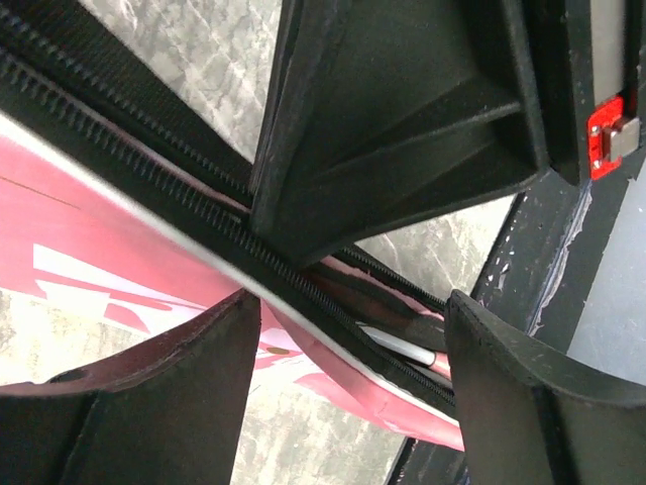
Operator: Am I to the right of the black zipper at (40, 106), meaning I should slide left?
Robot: Yes.
